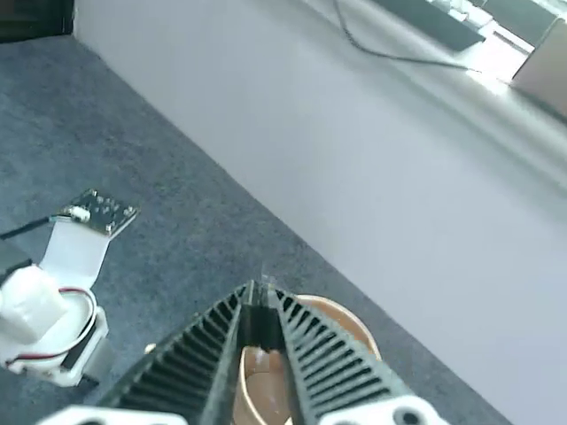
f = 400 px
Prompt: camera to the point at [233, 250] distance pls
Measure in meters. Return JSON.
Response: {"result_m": 0.478}

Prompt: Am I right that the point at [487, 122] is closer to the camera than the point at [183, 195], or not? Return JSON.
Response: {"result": true}

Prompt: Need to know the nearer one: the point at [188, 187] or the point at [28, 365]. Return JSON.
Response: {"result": "point at [28, 365]"}

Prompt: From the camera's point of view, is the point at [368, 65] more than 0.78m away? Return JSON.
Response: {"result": false}

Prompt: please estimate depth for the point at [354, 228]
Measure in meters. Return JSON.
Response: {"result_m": 0.480}

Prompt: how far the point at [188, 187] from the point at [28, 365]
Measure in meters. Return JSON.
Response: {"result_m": 0.324}

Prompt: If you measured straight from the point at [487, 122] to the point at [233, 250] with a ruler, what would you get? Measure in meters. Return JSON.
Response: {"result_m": 0.299}

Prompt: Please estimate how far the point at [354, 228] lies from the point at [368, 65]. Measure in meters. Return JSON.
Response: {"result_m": 0.186}

